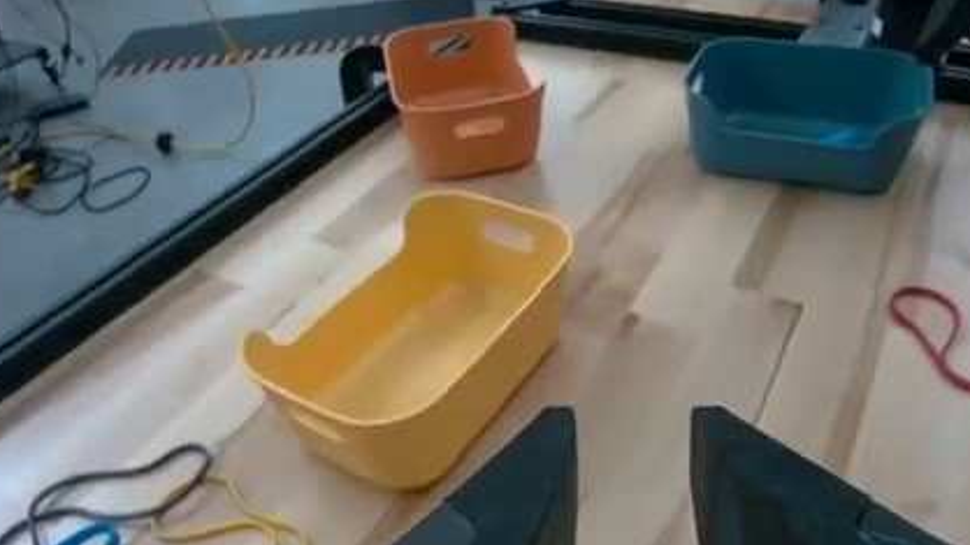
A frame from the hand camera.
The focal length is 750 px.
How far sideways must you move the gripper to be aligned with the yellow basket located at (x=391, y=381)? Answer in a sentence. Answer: The lateral offset of the yellow basket from the gripper fingertips is 0.100 m left.
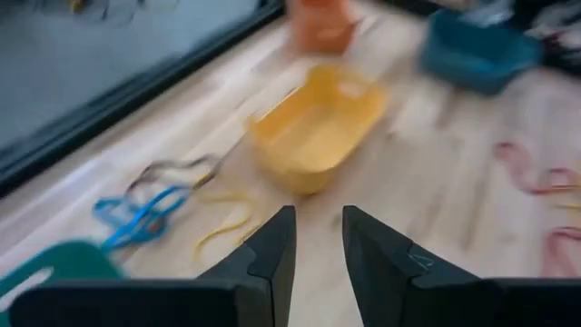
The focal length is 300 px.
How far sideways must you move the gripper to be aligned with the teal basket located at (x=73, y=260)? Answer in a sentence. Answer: The lateral offset of the teal basket located at (x=73, y=260) from the gripper fingertips is 0.170 m left.
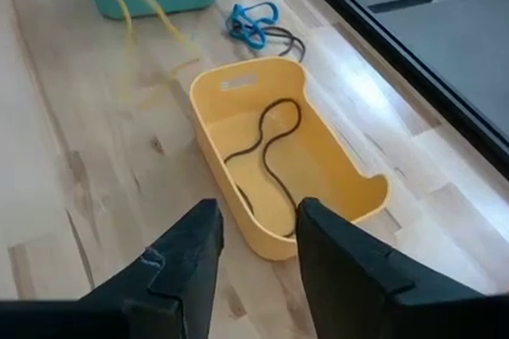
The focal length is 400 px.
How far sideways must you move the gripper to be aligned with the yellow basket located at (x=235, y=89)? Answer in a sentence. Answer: The lateral offset of the yellow basket from the gripper fingertips is 0.004 m left.
